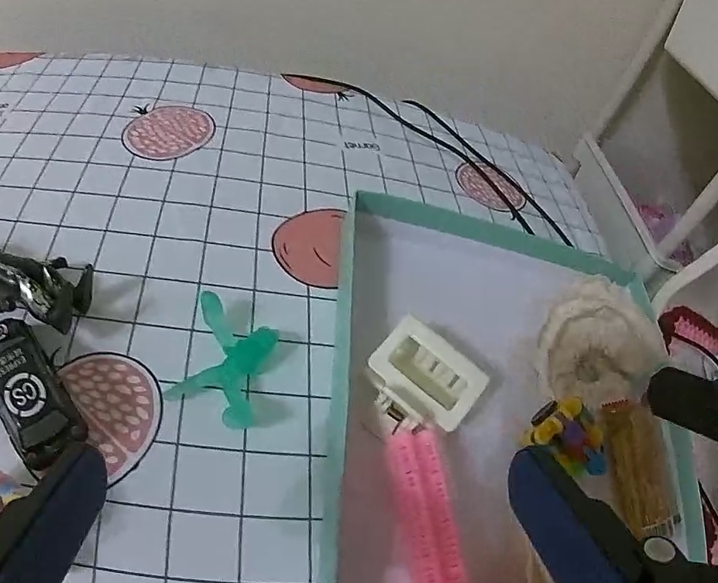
The point at (x=70, y=578): less than 30 cm from camera?
=> Yes
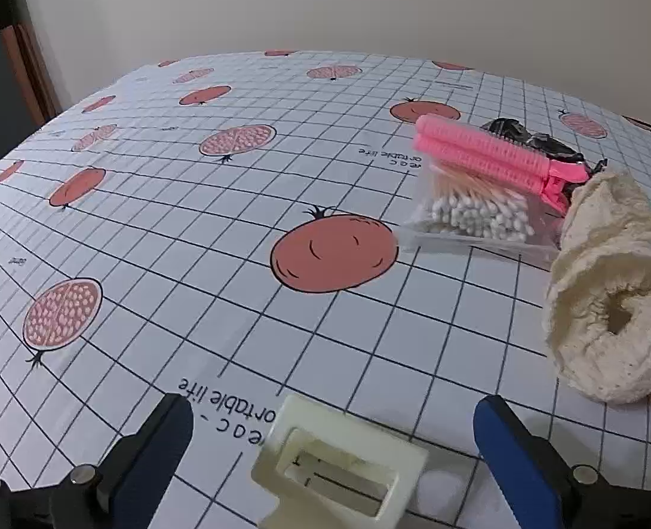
The point at (x=483, y=277): less than 30 cm from camera?
=> Yes
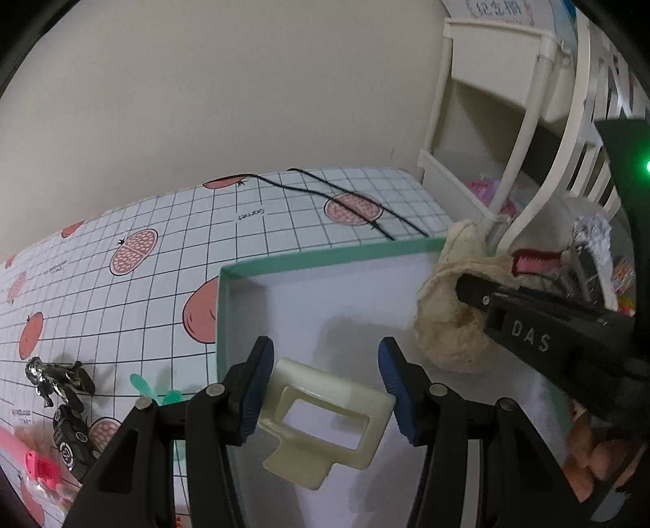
The point at (x=423, y=455): less than 5 cm from camera?
=> No
